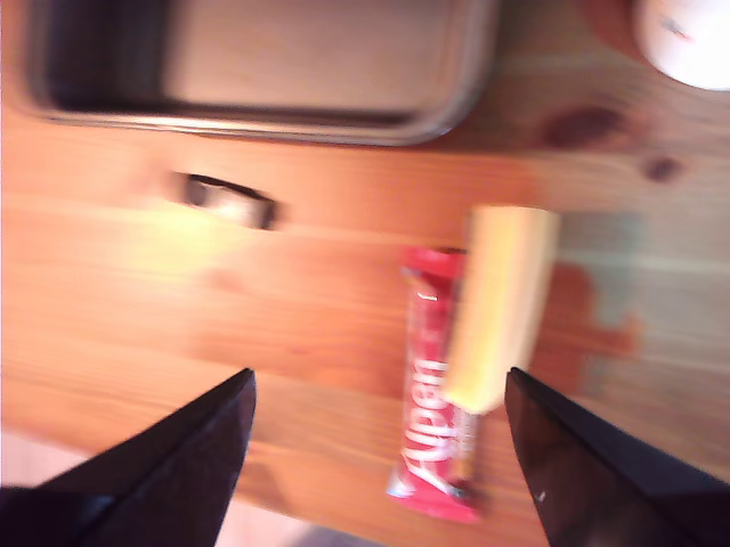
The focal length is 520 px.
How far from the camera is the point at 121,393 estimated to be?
368mm

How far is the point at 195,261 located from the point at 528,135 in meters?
0.218

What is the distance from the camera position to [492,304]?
221mm

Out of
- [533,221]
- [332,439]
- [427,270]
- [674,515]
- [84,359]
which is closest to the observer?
[674,515]

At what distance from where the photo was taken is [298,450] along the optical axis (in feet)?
1.054

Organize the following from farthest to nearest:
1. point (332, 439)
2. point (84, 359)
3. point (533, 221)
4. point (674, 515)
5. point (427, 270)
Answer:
point (84, 359) > point (332, 439) > point (427, 270) > point (533, 221) > point (674, 515)

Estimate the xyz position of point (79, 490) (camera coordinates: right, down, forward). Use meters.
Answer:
(-0.040, 0.030, 0.072)

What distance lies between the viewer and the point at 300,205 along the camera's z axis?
311 millimetres

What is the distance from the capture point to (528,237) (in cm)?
22.3

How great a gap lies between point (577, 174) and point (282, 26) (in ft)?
0.623

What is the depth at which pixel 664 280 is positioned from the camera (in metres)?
0.246

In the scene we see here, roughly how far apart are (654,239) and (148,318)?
0.310m

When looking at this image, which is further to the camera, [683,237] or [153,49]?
[153,49]

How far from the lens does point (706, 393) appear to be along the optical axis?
243mm

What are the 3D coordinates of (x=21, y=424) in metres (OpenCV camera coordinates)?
(-0.274, 0.118, 0.407)

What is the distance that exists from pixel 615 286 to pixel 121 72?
326 mm

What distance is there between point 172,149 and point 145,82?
0.049 meters

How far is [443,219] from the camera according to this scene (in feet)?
0.922

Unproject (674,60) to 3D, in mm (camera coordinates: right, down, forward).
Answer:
(130, -92, 224)

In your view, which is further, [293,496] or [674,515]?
[293,496]

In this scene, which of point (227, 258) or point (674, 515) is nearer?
point (674, 515)

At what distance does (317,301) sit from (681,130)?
206mm

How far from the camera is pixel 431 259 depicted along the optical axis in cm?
26.7
